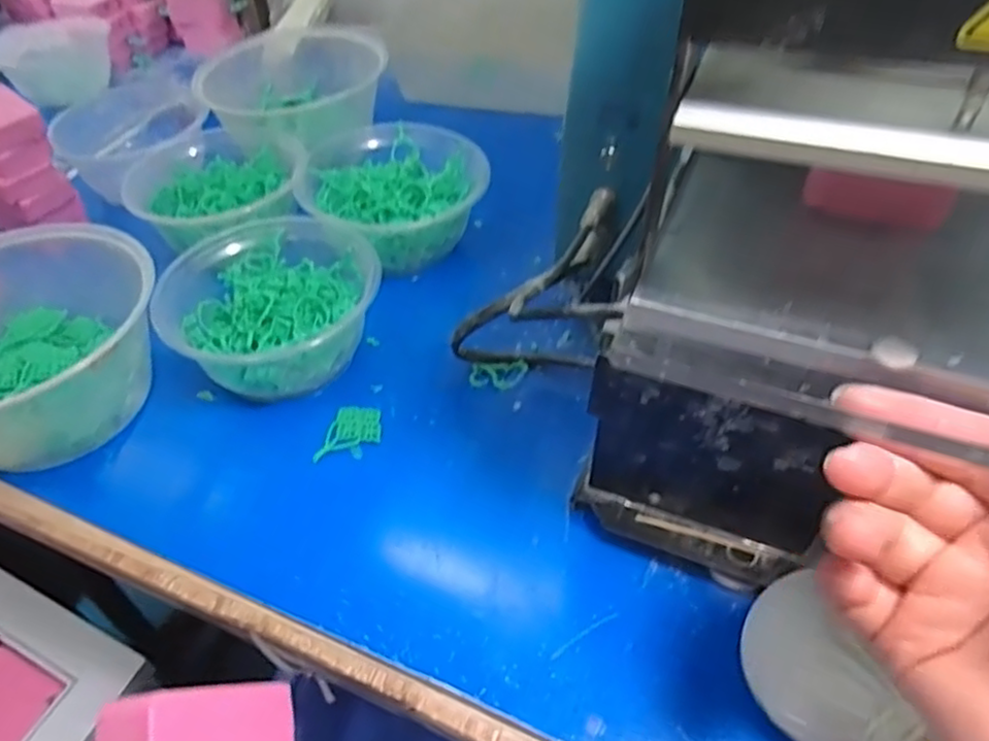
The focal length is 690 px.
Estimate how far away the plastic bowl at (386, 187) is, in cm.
51.0
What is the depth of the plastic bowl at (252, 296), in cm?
44.2
